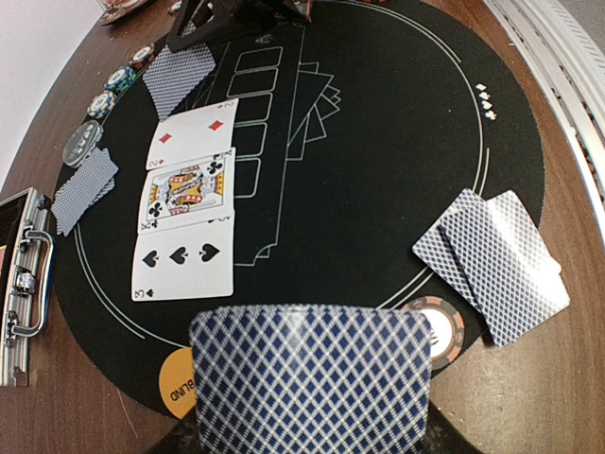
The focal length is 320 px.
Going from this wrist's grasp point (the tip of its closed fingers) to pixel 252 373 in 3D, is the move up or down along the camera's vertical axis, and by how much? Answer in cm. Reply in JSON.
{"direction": "up", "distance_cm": 2.5}

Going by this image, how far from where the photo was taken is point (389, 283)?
180 mm

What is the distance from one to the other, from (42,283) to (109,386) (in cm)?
12.5

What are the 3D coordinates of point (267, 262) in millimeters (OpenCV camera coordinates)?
(-27, 16, 199)

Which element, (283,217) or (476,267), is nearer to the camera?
(476,267)

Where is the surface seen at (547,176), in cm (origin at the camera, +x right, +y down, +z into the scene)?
(17.3, -4.4, 18.5)

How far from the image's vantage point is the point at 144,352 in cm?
19.1

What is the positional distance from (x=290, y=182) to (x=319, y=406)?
0.173m

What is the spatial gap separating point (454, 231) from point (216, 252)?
0.152 metres

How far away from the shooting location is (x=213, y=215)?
0.219 m

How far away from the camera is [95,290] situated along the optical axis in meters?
0.218

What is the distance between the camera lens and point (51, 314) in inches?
8.76

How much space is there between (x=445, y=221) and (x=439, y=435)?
139mm

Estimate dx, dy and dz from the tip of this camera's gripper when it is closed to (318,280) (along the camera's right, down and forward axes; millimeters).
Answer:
(3, -27, 96)

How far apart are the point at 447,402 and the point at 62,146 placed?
0.475m

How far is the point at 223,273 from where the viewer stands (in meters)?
0.201

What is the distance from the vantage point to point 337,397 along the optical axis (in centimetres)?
6.1

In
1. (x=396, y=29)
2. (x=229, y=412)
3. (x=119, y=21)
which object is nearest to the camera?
(x=229, y=412)

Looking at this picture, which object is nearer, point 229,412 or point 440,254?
point 229,412

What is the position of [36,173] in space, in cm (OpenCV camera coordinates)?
(-36.4, -8.4, 30.9)

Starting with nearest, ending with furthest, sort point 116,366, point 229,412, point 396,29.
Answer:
point 229,412
point 116,366
point 396,29

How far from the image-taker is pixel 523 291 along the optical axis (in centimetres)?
15.7

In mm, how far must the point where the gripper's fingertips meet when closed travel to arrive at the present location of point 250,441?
37

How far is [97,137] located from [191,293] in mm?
228

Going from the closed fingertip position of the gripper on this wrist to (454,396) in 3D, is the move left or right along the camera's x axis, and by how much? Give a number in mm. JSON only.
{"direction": "right", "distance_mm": 80}

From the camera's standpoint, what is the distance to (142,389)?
18.2 centimetres

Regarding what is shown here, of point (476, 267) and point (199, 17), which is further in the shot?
point (199, 17)
